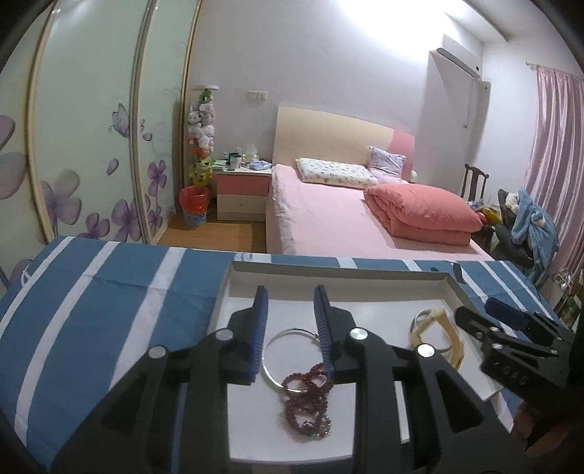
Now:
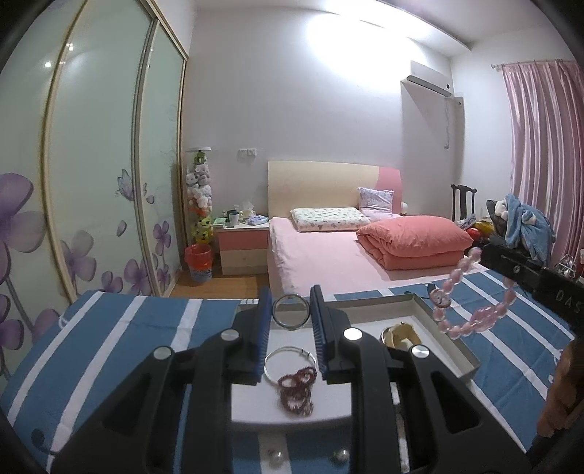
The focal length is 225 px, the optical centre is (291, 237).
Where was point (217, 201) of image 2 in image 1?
[219, 143]
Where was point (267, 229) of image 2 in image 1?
[269, 175]
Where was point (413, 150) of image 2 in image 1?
[431, 121]
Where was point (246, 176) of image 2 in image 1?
[253, 119]
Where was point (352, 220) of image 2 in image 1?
[359, 178]
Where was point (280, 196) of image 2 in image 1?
[287, 143]
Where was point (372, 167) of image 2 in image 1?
[386, 128]
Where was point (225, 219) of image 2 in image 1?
[226, 161]
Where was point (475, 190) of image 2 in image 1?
[487, 176]
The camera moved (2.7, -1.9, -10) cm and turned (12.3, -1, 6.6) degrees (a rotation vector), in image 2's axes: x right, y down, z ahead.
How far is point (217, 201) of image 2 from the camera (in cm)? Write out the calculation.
Match in image 1: (219, 143)
Lens distortion: too large to triangulate
Depth: about 213.5 cm
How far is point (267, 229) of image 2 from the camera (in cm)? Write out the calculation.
Match in image 1: (269, 175)
Lens distortion: small
With the camera's turn undone = (269, 175) rotated by (-12.3, 1, -6.6) degrees = (270, 227)
Disparity in x = 270 - 267 = 3 px, too small to triangulate
Depth: about 192.7 cm
